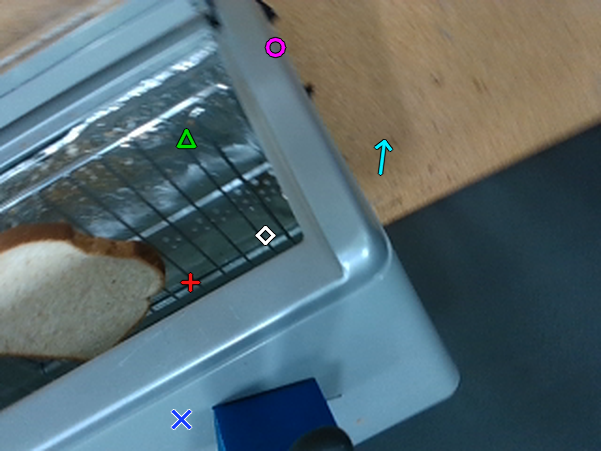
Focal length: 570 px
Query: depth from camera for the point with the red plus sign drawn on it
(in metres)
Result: 0.446
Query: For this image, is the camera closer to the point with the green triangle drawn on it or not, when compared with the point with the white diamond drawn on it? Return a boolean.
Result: true
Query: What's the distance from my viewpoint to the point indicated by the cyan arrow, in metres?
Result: 0.534
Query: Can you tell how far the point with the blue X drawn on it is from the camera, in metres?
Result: 0.261
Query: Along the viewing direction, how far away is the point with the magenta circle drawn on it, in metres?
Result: 0.270
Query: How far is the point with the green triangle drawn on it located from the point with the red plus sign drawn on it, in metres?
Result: 0.129
